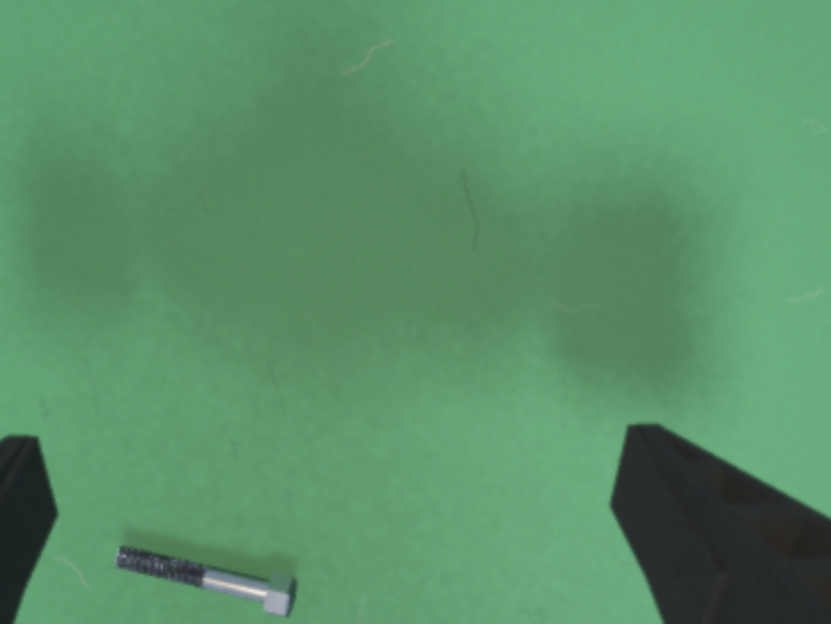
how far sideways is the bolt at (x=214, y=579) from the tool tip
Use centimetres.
2.4 cm left

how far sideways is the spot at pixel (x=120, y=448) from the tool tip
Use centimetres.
4.6 cm left

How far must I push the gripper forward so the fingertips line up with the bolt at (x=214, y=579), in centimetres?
2.0 cm

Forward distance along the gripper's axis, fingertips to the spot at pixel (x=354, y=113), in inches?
2.5 in

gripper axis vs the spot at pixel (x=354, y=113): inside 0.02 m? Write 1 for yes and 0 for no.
0

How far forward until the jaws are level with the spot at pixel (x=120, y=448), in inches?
1.6 in

